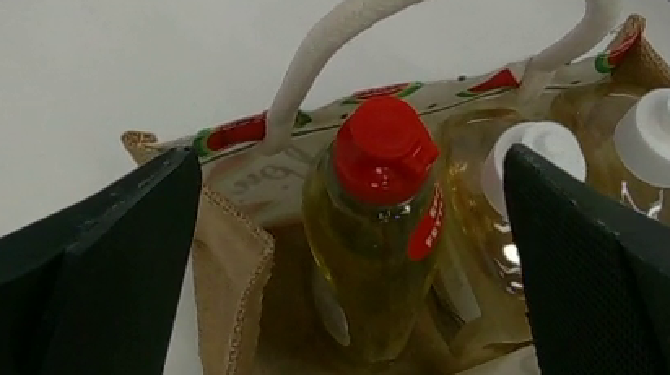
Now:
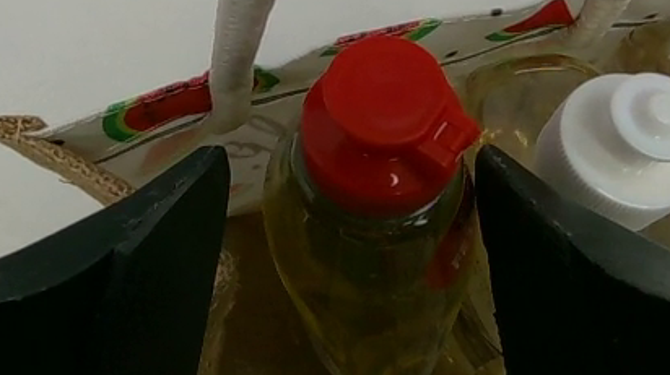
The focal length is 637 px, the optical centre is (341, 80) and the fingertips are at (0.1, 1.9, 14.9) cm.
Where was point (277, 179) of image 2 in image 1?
[312, 188]
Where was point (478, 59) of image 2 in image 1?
[452, 109]
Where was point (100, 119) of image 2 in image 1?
[192, 139]
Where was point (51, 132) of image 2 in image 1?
[160, 145]
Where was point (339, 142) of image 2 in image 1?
[357, 157]
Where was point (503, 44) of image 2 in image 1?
[468, 100]
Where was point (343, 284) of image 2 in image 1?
[355, 257]
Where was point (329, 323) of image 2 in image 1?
[344, 289]
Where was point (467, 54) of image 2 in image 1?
[444, 106]
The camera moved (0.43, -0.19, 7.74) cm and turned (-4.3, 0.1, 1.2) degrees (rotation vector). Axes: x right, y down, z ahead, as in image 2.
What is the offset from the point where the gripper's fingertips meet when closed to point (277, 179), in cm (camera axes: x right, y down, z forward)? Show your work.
Same point in image 1: (312, 188)
Lens distortion: small
Corrected for the turn = (312, 188) rotated by (4.3, -0.1, -1.2) degrees = (313, 140)
Shift in y = 140 − 179 = -39 px
Pixels from centre = 140 − 80 = 60 px
Depth = (focal length × move down − pixels from centre × move ahead) / shift = (637 × (-0.19) − 60 × 7.74) / (-39) = (-121.03 − 464.4) / (-39) = -585.43 / (-39) = 15.0 cm
Right of the camera = (x − centre x) × depth / focal length = (277 − 341) × 15.0 / 637 = -1.5 cm
Down from the camera = (y − centre y) × depth / focal length = (179 − 80) × 15.0 / 637 = 2.3 cm
Offset = (right, down, depth) − fingertips = (-1.5, 2.3, 15.0) − (0.1, 1.9, 14.9) = (-1.6, 0.4, 0.1) cm
Between the fingers? yes
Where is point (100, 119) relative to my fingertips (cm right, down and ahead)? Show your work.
Same point in image 1: (192, 139)
Lens distortion: small
Corrected for the turn = (192, 139) rotated by (4.3, -0.1, -1.2) degrees = (192, 94)
Shift in x = 192 − 100 = 92 px
Pixels from centre = 192 − 341 = -149 px
Depth = (focal length × move right − pixels from centre × move ahead) / shift = (637 × 0.43 − (-149) × 7.74) / 92 = (273.91 − (-1153.26)) / 92 = 1427.17 / 92 = 15.5 cm
Right of the camera = (x − centre x) × depth / focal length = (100 − 341) × 15.5 / 637 = -5.9 cm
Down from the camera = (y − centre y) × depth / focal length = (119 − 80) × 15.5 / 637 = 0.9 cm
Offset = (right, down, depth) − fingertips = (-5.9, 0.9, 15.5) − (0.1, 1.9, 14.9) = (-6.0, -1.0, 0.6) cm
Between the fingers? no
